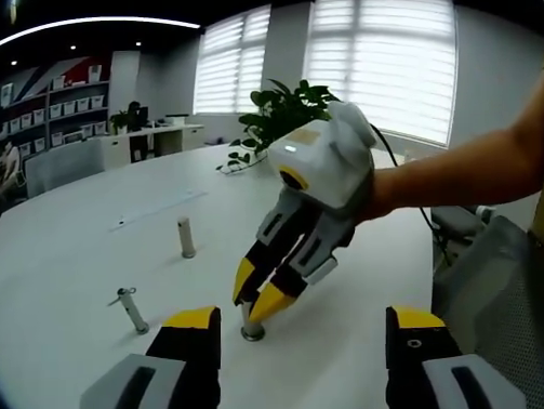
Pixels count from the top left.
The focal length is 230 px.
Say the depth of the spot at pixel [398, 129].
It's roughly 195.7 cm from the lens.

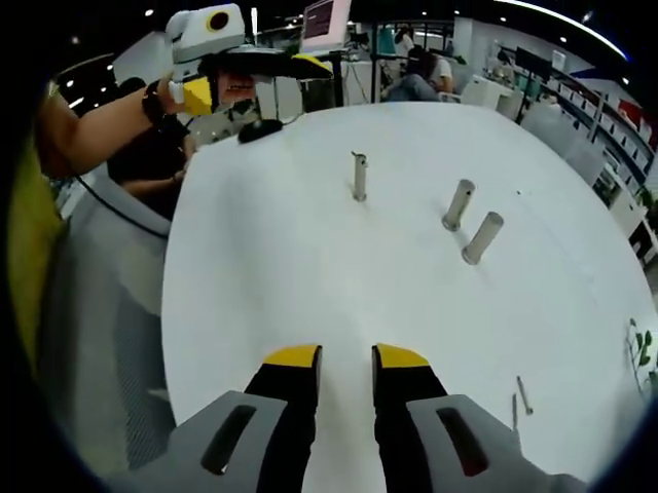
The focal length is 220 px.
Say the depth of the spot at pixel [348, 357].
It's roughly 16.9 cm from the lens.

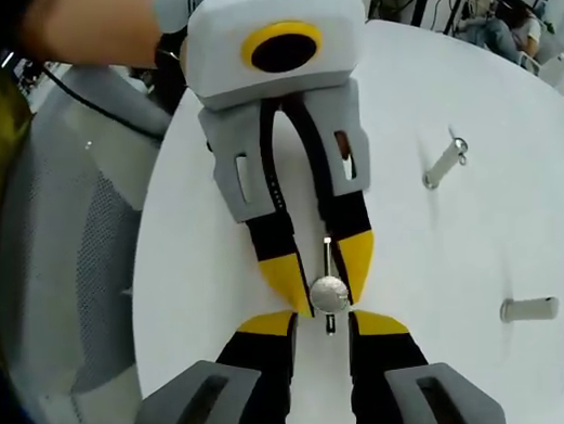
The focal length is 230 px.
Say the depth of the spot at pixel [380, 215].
It's roughly 18.2 cm from the lens.

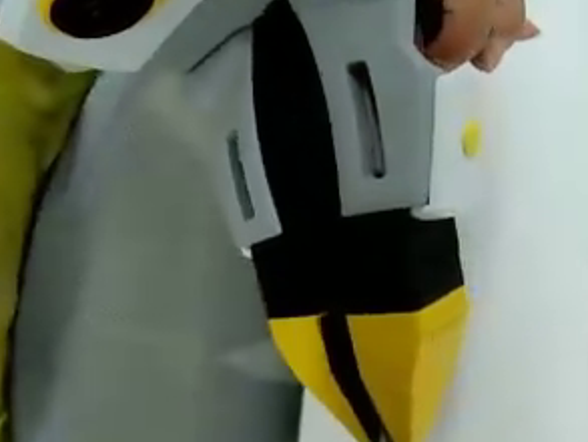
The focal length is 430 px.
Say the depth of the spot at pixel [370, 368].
It's roughly 9.7 cm from the lens.

